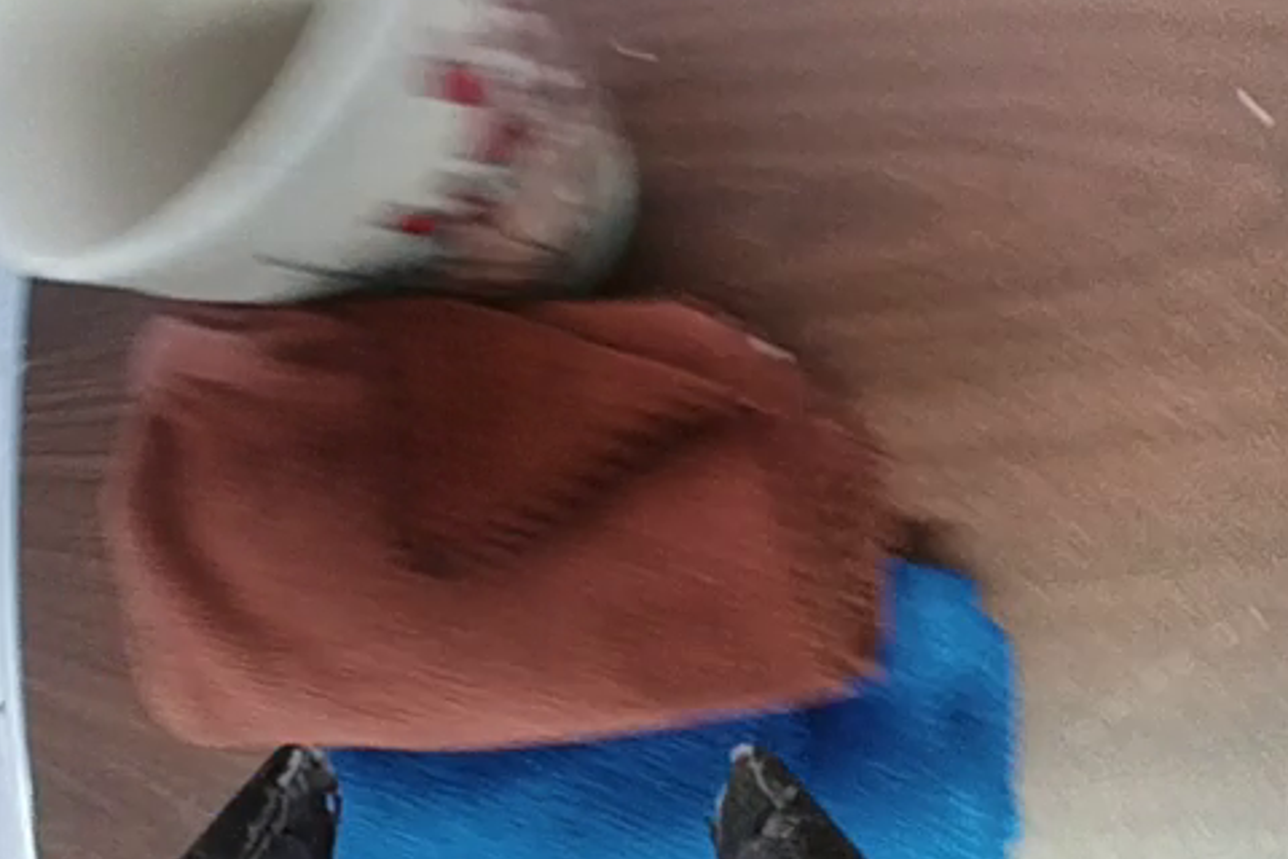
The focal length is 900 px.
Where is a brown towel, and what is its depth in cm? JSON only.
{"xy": [414, 522], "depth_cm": 15.4}
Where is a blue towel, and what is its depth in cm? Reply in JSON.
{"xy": [575, 844], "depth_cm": 16.5}
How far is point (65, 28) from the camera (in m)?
0.147
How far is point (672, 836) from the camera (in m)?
0.158
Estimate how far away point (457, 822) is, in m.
0.175
